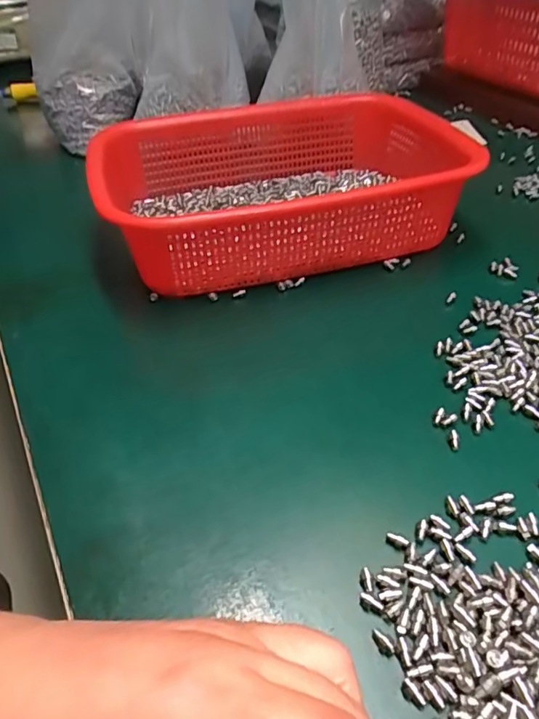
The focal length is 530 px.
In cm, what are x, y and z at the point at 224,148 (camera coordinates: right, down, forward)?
(-4.2, -19.8, 49.4)

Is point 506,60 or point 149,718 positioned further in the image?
point 506,60

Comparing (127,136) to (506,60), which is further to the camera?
(506,60)

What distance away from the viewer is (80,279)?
409 millimetres

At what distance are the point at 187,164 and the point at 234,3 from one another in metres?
0.16

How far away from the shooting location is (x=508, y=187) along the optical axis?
503 millimetres

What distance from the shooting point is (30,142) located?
977mm

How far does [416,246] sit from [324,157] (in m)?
0.17

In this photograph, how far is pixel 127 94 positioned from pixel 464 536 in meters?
0.61

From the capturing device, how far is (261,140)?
0.50 metres

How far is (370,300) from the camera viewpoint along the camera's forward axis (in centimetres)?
39.9

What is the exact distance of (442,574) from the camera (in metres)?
0.22

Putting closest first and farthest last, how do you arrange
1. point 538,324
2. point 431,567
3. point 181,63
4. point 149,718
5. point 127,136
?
point 149,718
point 431,567
point 538,324
point 127,136
point 181,63

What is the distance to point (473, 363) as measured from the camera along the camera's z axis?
31.8 centimetres

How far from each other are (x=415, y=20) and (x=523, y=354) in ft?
1.87

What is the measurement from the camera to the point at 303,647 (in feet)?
0.57

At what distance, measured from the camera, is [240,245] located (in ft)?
1.18

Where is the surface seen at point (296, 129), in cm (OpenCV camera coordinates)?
(2.5, -21.9, 50.3)

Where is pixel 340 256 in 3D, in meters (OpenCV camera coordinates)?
(0.053, -0.077, 0.391)

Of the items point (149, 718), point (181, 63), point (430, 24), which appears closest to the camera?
point (149, 718)

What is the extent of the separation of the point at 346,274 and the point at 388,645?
0.27 m

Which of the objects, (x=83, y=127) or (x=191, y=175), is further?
(x=83, y=127)

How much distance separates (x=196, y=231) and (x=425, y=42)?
0.58 meters
